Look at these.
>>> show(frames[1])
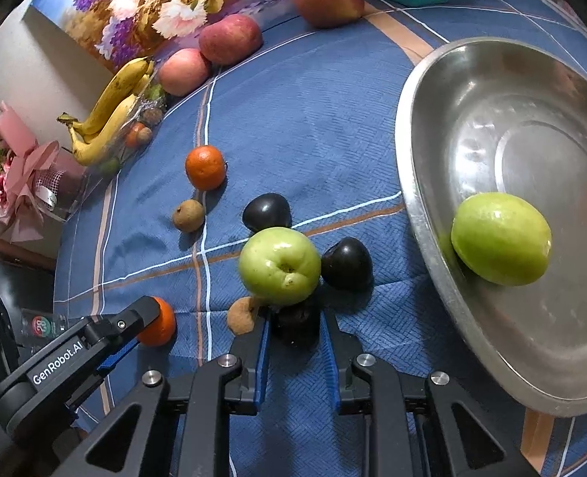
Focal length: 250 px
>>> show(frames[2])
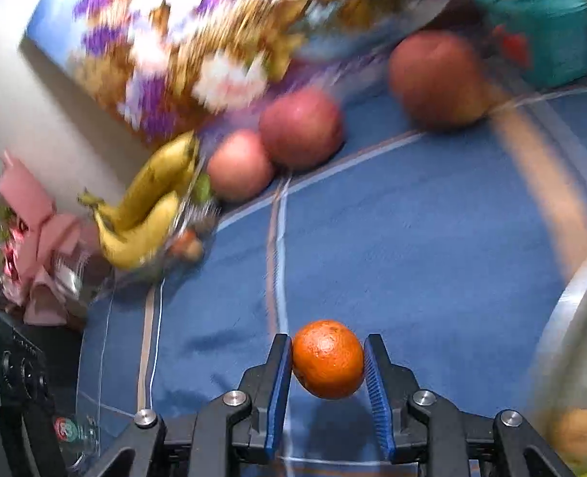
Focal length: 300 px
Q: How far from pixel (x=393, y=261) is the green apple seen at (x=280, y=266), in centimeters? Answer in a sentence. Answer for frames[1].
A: The Euclidean distance from the green apple seen at (x=280, y=266) to pixel (x=393, y=261) measures 6 centimeters.
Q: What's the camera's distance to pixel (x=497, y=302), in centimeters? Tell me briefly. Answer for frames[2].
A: The camera depth at pixel (x=497, y=302) is 13 centimeters.
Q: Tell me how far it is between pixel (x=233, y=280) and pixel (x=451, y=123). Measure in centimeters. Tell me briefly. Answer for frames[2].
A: The distance from pixel (x=233, y=280) to pixel (x=451, y=123) is 23 centimeters.
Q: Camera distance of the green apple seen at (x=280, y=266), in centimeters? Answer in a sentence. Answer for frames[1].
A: The depth of the green apple seen at (x=280, y=266) is 10 centimeters.
